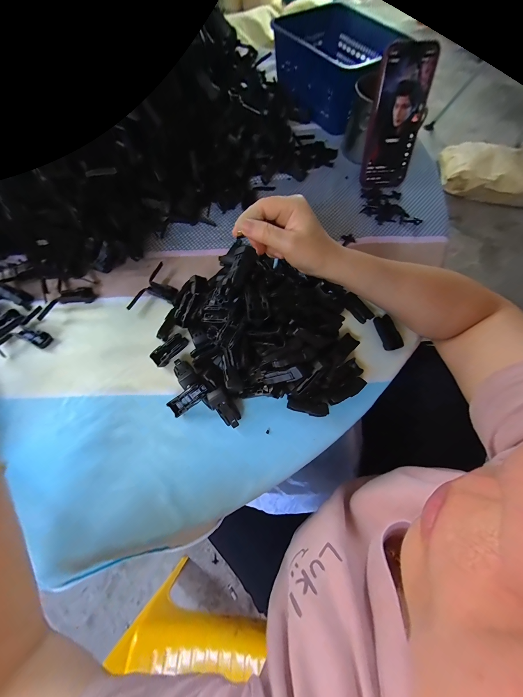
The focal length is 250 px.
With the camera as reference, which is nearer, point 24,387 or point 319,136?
point 24,387

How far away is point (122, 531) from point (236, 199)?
46.9 centimetres

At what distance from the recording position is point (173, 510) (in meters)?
0.255

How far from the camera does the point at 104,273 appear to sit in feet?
1.206

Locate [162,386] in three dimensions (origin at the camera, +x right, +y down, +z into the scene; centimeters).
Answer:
(-12.0, 4.7, 29.8)

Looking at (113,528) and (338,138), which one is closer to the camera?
(113,528)

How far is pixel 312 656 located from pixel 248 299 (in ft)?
0.832

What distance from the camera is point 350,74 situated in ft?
1.318

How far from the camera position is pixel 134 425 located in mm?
284

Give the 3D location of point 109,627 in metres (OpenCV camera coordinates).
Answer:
(-0.529, 0.968, 0.854)

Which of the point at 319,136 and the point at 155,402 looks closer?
the point at 155,402

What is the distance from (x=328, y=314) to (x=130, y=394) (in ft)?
0.851

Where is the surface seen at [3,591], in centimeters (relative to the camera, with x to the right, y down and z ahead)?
(-17.8, 16.8, 17.0)

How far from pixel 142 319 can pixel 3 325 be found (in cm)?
18.0

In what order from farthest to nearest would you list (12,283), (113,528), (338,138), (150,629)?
1. (150,629)
2. (338,138)
3. (12,283)
4. (113,528)

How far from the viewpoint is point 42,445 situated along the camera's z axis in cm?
27.7

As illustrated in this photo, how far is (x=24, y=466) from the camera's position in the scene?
26.9 centimetres

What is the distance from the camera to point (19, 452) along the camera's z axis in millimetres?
274

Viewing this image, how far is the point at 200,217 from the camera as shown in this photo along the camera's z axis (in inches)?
15.91

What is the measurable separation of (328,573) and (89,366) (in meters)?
0.332

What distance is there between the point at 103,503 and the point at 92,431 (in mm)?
77

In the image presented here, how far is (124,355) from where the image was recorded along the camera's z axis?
1.035 feet

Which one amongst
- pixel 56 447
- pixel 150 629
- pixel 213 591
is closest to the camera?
pixel 56 447
